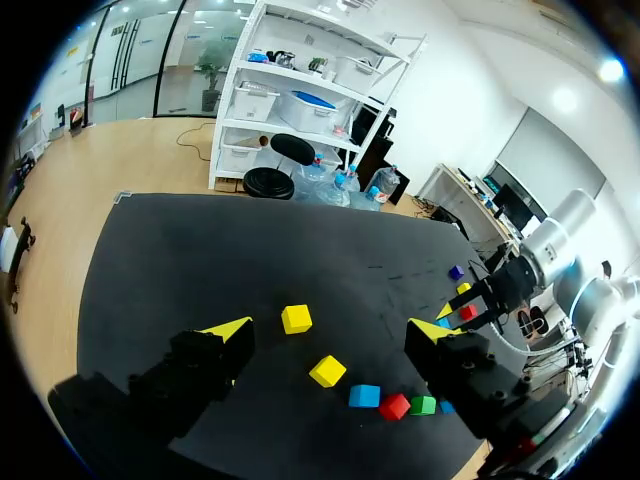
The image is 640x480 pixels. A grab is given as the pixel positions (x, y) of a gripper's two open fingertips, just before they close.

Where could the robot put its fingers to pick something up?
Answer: [[276, 304], [312, 339]]

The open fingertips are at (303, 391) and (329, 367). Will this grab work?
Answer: No

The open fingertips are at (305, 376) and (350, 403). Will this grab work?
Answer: No

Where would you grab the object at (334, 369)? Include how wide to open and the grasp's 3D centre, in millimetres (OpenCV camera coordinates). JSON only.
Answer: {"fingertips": [[310, 359], [338, 385]], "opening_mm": 53, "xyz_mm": [-6, 166, 238]}

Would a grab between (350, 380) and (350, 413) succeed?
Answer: Yes

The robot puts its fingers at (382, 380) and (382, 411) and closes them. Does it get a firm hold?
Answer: No

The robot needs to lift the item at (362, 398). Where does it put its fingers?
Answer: [[348, 384], [372, 408]]

